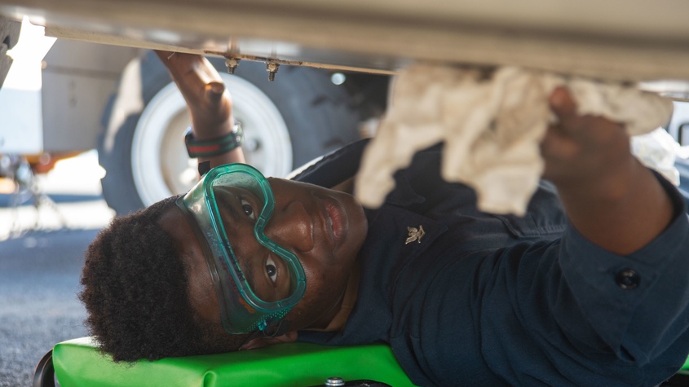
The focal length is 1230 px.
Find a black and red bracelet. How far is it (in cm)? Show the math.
Pixel: (213, 143)
Edges: (187, 148), (242, 137)
Size in the image = sqrt((242 - 187)^2 + (148 - 137)^2) = 56 px
Real size: about 6.7 cm
Depth = focal length * real size / size in the image = 1230 * 6.7 / 56 = 147.2 cm
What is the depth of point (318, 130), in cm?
199.8
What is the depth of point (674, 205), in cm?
88.8
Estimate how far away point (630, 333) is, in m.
0.928
